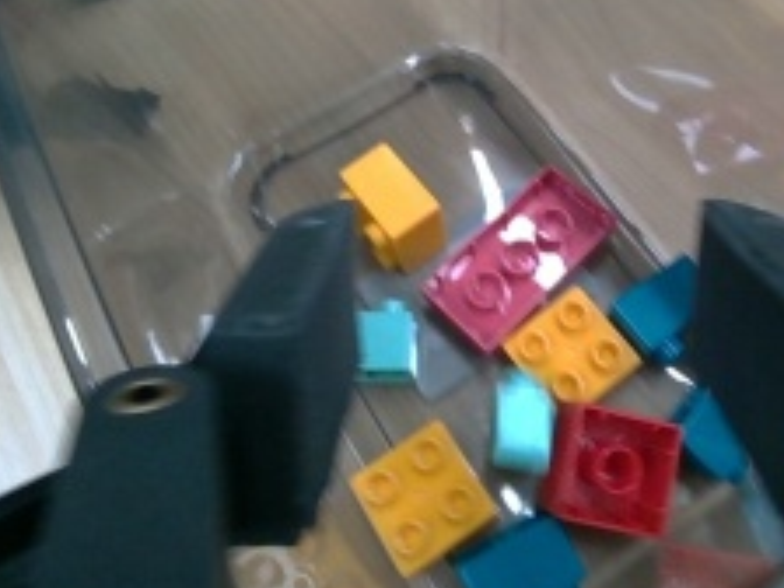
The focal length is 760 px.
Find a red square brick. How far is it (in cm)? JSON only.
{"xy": [614, 467], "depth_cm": 21.6}
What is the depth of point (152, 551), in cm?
5.2
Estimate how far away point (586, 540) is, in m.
0.220
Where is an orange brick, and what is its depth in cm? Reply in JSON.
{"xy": [393, 204], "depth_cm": 24.4}
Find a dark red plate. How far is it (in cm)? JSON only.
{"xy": [519, 257], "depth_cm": 25.4}
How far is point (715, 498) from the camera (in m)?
0.222
